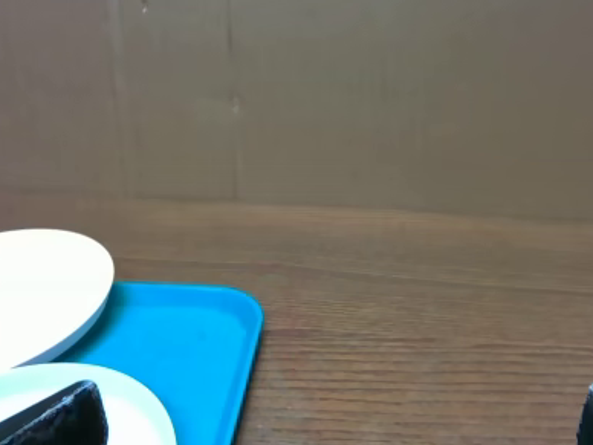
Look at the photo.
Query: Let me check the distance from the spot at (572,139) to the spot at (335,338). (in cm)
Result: 37.9 cm
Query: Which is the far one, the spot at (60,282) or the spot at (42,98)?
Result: the spot at (42,98)
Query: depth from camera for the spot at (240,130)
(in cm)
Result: 62.0 cm
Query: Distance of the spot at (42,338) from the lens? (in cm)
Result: 39.1 cm
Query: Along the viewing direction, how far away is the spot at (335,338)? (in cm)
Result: 39.7 cm
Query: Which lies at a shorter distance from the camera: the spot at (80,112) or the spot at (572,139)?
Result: the spot at (572,139)
